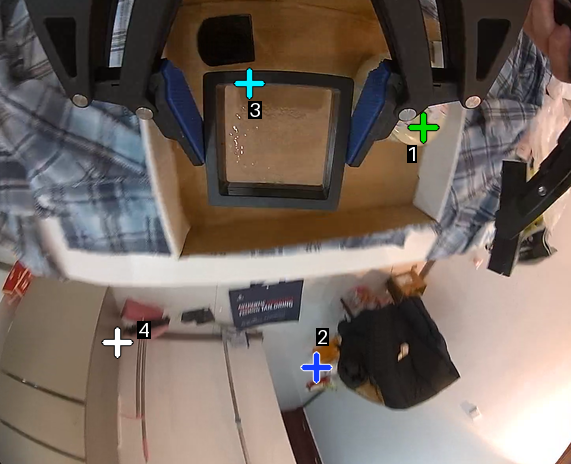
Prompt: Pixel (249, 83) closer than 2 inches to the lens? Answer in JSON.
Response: {"value": false}

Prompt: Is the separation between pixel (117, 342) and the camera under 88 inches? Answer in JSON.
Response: {"value": true}

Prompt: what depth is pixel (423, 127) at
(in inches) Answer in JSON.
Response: {"value_in": 5.6}

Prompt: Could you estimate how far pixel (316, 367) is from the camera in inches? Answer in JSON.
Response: {"value_in": 91.2}

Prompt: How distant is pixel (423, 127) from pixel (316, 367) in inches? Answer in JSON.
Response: {"value_in": 105.4}

